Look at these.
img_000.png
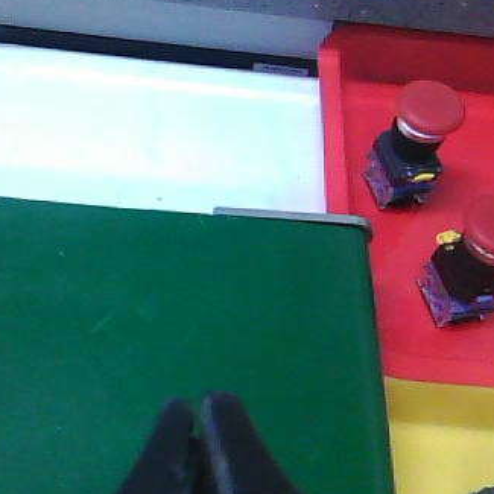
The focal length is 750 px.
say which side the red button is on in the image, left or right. right
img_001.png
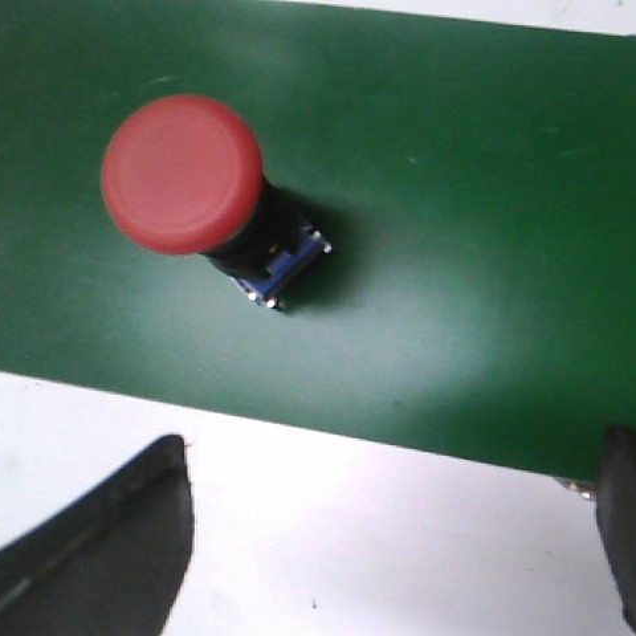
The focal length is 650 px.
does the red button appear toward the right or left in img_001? left
